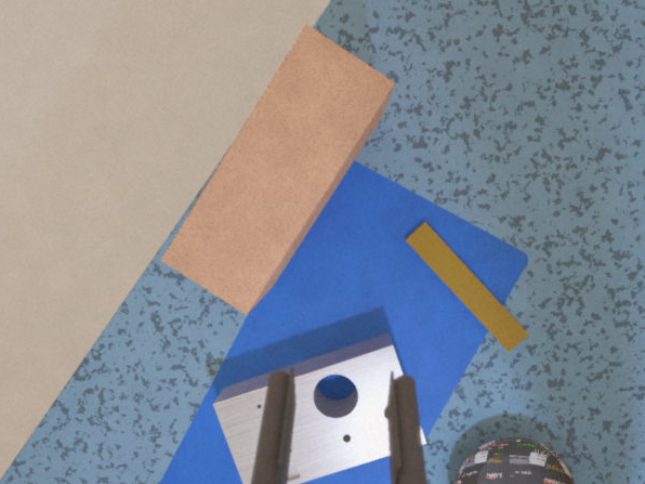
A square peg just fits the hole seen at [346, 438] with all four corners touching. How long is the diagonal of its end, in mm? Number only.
10
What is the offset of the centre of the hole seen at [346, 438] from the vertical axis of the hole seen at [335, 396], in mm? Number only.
49
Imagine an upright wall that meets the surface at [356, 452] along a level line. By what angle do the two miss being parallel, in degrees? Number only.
90
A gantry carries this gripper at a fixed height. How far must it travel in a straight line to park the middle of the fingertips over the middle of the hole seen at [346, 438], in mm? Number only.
208
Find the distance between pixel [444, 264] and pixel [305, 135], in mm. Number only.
247
